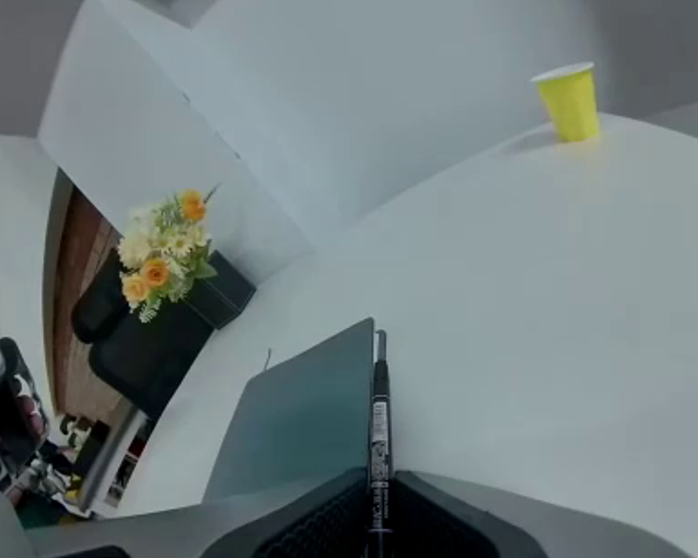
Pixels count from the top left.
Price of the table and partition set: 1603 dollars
Which object, the spot at (345, 105) or the point at (296, 413), has more distance to the camera?
Answer:
The spot at (345, 105).
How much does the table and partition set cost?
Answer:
1603 dollars
How far do you reckon the point at (296, 413) is from the slim black pen at (379, 413)?
Answer:
6.1 centimetres.
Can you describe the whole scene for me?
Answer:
A gripper is holding a slim dark pen-like object above a white table, with a flat grey-green item lying beside it. A yellow cup and a black pot of orange and white flowers stand farther back near a white partition. A black chair and some clutter on the floor can be seen off to the left.
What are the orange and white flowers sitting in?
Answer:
The flowers are sitting in a black box-shaped pot.
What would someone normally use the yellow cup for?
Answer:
It is normally used for holding a drink.
